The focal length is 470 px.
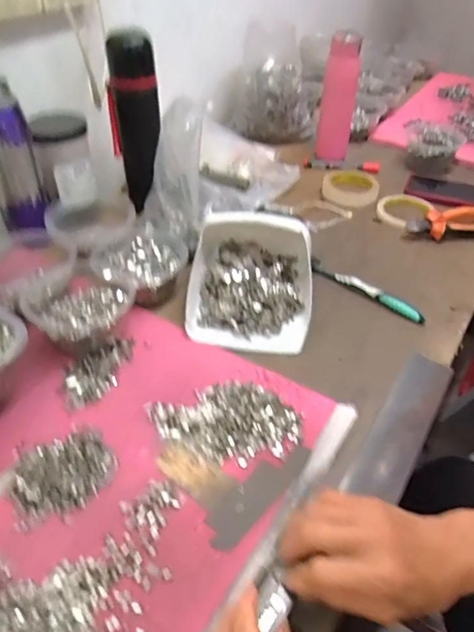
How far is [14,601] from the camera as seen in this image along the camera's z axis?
349mm

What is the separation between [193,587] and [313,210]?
0.597 metres

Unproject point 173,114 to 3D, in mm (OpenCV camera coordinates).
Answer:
(-81, -257, 609)

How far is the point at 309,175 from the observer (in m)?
0.877

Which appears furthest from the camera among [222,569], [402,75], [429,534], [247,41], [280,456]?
[402,75]

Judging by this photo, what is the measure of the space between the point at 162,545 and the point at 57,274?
0.341 metres

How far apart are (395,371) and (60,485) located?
0.361 meters

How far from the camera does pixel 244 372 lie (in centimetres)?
52.8

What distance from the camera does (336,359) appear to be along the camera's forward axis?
0.556 meters

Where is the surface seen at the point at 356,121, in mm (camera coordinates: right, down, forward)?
(269, -438, 1066)

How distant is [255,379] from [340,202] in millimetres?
419

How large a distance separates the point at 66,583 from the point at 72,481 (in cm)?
8.2

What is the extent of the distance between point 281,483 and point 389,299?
298mm

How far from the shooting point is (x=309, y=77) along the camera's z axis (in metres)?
1.175

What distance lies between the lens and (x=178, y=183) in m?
0.667

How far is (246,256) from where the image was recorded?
2.022 ft

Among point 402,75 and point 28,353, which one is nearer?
point 28,353

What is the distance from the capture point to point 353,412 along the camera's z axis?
1.573ft

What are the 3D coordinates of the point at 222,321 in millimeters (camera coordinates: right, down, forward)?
(-18, 7, 573)

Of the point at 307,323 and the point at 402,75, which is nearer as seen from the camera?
the point at 307,323

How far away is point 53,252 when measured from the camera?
0.654 metres

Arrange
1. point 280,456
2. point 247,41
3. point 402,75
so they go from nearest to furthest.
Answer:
point 280,456 → point 247,41 → point 402,75

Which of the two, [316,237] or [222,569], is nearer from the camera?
[222,569]
